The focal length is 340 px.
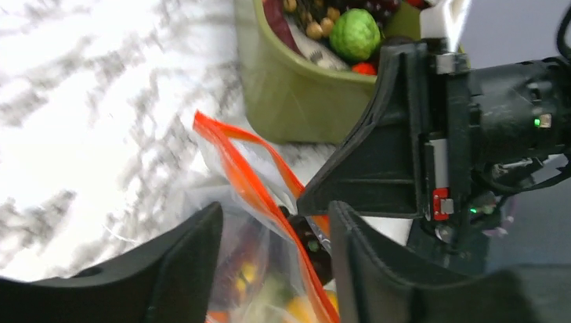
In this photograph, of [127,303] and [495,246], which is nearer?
[127,303]

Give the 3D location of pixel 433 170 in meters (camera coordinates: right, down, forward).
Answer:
(0.081, 0.005, 0.184)

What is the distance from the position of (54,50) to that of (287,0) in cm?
34.2

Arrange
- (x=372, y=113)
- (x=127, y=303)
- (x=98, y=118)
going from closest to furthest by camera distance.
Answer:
(x=127, y=303) → (x=372, y=113) → (x=98, y=118)

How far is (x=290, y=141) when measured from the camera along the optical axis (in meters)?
0.48

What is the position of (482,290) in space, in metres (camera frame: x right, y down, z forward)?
(0.024, 0.016, 0.040)

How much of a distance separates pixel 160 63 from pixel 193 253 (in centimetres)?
43.7

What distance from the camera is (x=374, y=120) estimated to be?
0.19 meters

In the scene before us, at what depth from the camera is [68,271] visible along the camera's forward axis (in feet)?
1.07

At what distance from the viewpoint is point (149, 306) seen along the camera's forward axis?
7.4cm

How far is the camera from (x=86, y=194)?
1.200 feet

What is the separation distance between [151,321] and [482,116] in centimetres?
18.0

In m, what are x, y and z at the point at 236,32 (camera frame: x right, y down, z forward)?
(-0.076, -0.203, 0.538)

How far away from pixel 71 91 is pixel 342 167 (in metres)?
0.37

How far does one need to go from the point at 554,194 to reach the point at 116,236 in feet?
2.38

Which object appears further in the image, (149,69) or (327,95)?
(149,69)

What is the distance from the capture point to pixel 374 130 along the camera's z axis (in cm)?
20.0

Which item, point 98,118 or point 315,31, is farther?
point 315,31

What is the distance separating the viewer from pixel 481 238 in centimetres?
50.4

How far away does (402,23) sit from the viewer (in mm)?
540

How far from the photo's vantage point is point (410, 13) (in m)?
0.53

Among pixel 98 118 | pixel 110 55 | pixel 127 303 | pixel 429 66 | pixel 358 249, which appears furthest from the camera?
pixel 110 55

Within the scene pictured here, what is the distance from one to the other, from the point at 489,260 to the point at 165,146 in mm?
484
